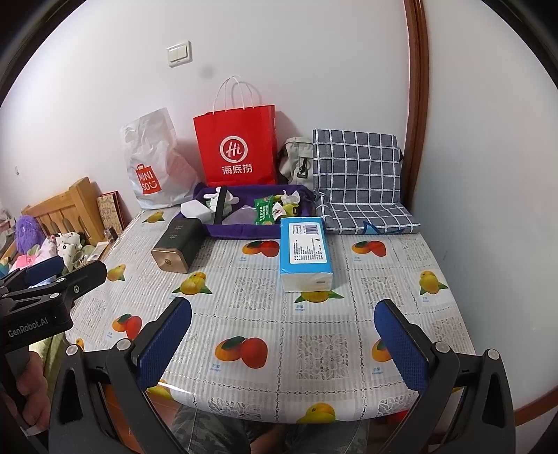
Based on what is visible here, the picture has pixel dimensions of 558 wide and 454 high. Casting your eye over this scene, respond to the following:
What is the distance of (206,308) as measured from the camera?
358mm

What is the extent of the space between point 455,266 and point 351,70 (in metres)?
0.68

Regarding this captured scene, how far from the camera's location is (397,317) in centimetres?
8.6

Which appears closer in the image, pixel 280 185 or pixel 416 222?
pixel 416 222

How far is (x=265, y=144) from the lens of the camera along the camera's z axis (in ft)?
1.89

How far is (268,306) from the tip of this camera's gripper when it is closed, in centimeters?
24.7

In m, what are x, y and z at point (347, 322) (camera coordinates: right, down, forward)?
(0.107, 0.142, 0.328)

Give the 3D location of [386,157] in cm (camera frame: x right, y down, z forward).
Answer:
(30.1, -23.5, 54.8)

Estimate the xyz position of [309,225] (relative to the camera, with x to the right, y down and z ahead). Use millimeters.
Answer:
(54, -26, 441)

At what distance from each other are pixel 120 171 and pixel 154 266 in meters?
0.64

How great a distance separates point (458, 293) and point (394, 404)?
1.374 ft

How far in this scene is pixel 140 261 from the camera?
1.510 ft

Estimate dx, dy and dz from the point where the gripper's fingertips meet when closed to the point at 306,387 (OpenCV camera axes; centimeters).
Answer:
(3.1, 17.4, 11.9)

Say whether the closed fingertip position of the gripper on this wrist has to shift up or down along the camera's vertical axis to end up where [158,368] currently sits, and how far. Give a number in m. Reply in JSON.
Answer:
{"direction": "down", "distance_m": 0.018}

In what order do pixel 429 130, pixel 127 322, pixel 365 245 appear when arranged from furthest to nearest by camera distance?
1. pixel 429 130
2. pixel 365 245
3. pixel 127 322

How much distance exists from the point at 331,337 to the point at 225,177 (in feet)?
1.80

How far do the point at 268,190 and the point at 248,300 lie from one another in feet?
1.22

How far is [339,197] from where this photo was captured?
22.89 inches

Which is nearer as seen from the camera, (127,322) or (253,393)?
(253,393)

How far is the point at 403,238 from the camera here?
1.589 ft

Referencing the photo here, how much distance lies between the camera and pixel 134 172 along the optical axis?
0.55 m

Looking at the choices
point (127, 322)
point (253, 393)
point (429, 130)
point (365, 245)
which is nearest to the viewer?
point (253, 393)

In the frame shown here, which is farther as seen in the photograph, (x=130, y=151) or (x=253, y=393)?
(x=130, y=151)

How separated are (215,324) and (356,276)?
279 mm

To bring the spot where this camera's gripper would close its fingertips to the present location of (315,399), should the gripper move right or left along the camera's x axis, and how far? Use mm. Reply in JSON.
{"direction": "right", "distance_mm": 42}

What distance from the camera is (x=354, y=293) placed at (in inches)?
14.72

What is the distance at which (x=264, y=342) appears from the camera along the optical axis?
1.015 ft
